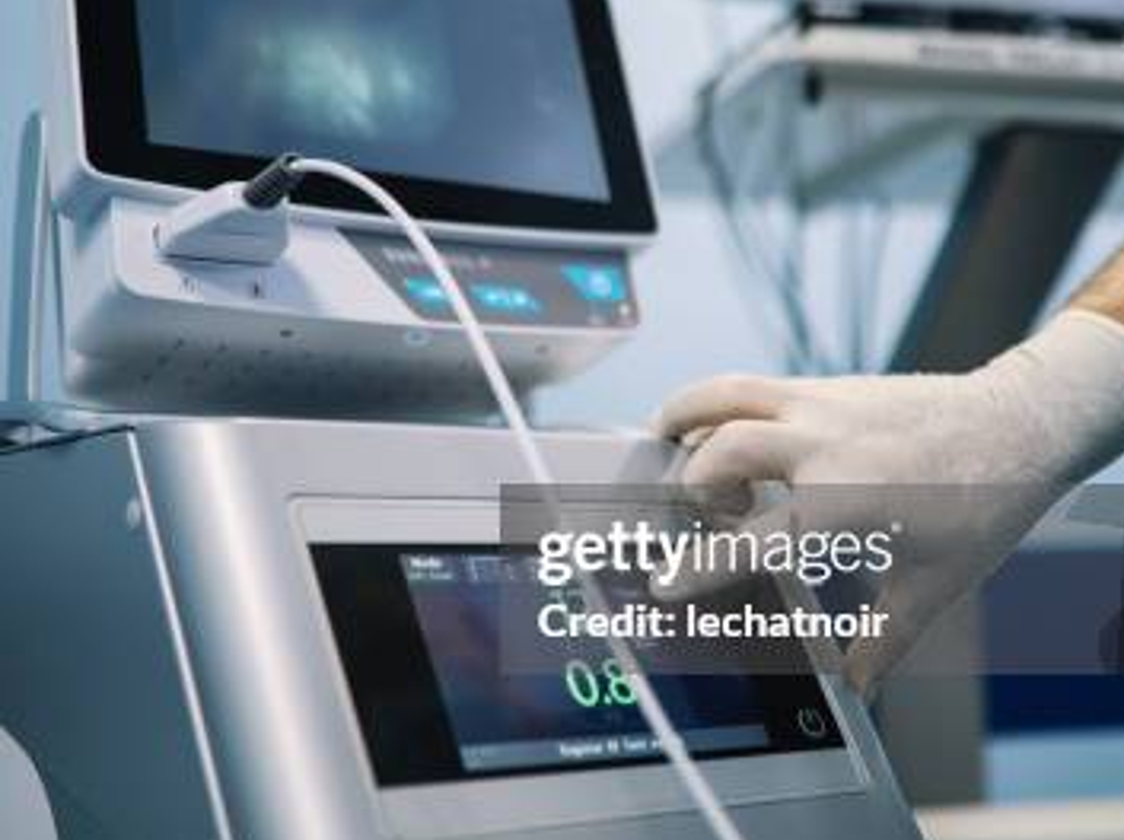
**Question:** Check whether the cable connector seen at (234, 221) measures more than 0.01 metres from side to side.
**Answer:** Yes

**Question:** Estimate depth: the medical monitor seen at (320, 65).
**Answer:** Approx. 1.192 metres

